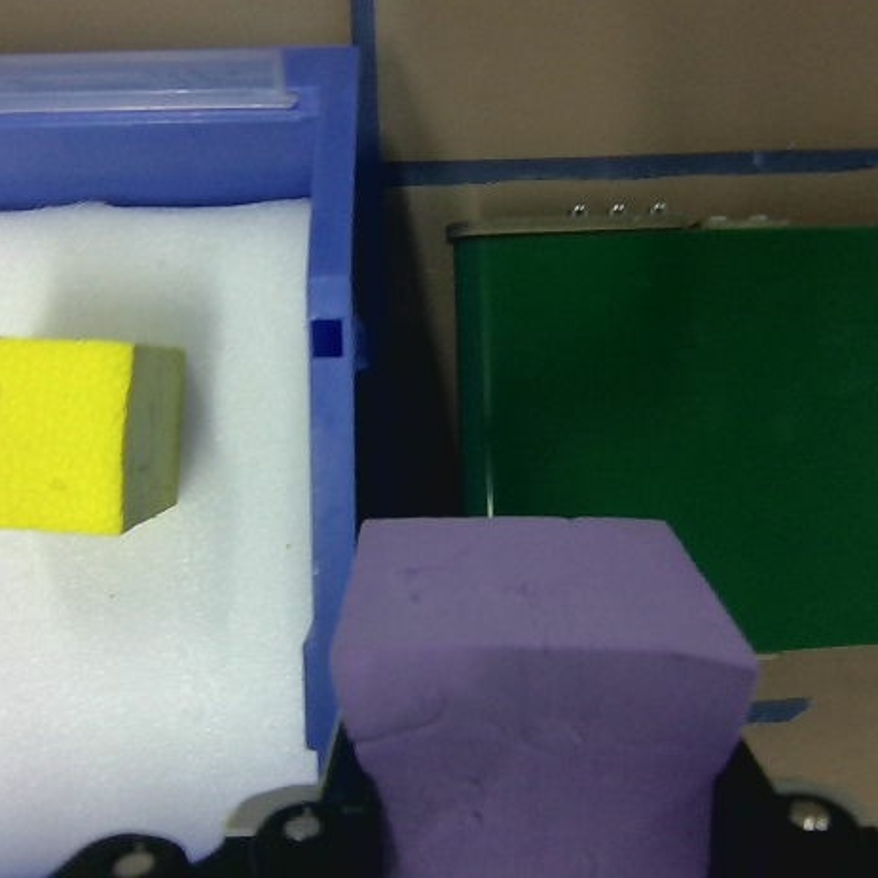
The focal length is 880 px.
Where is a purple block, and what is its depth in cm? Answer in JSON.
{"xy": [541, 668], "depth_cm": 12.7}
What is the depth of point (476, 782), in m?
0.130
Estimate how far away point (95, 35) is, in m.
0.356
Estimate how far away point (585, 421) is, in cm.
30.5
